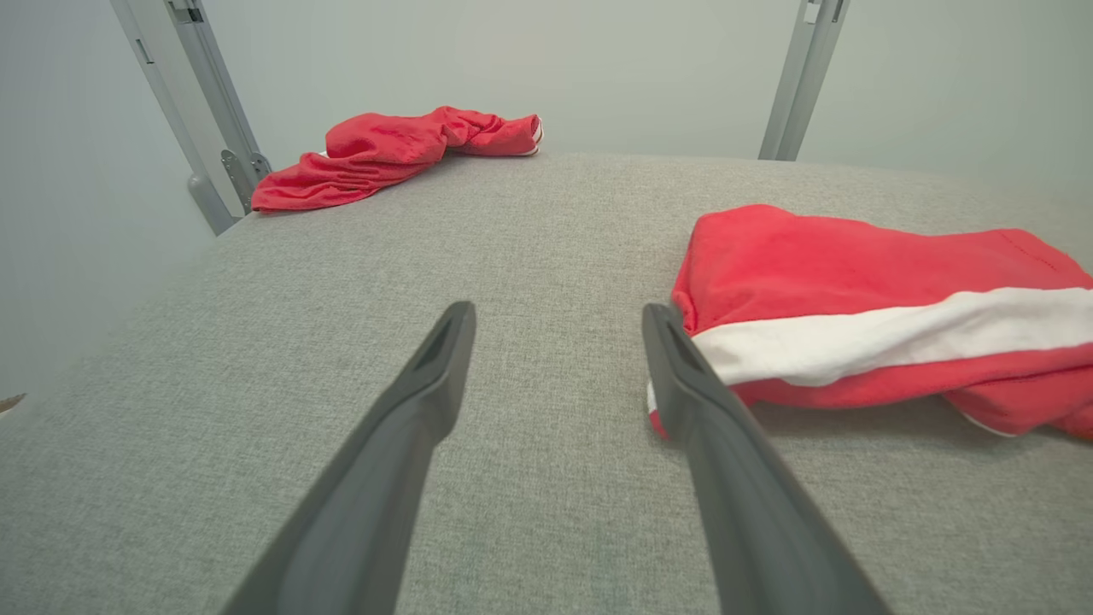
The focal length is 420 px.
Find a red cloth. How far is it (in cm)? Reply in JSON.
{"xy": [385, 148], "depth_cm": 36.3}
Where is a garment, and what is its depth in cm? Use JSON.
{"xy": [851, 314], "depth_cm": 16.6}
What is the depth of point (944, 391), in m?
0.166
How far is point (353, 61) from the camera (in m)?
0.705
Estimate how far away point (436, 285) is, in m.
0.265
